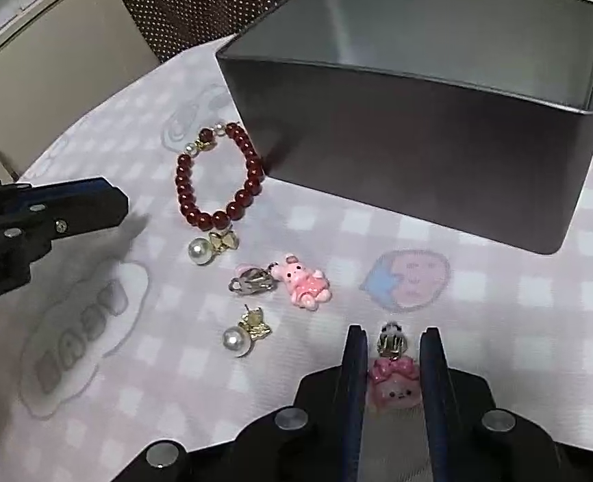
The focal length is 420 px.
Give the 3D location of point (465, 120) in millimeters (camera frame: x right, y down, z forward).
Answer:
(49, -36, 114)

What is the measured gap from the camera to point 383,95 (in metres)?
0.124

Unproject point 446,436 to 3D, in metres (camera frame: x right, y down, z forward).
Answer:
(0.026, 0.036, 0.069)

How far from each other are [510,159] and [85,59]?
33.79 inches

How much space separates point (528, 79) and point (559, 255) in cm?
9.5

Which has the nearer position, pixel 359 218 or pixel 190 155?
pixel 359 218

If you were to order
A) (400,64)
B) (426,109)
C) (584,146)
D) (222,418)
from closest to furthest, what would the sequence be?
(584,146)
(426,109)
(222,418)
(400,64)

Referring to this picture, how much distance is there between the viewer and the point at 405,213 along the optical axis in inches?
6.63

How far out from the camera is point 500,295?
0.447ft

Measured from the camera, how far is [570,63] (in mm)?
153

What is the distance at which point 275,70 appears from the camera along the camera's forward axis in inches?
5.62

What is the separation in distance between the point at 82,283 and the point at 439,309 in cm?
17.4

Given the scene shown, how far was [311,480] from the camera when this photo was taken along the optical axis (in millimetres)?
62

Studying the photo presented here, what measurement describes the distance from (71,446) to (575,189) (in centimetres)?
21.8

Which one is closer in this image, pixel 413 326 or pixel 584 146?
pixel 584 146

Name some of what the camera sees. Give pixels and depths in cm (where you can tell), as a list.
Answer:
- bracelet [214,187]
- pink bow charm clip [392,385]: 13.0 cm
- grey open tin box [426,111]: 12.0 cm

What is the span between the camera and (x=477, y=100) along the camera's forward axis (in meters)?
0.105

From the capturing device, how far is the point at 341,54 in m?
0.224
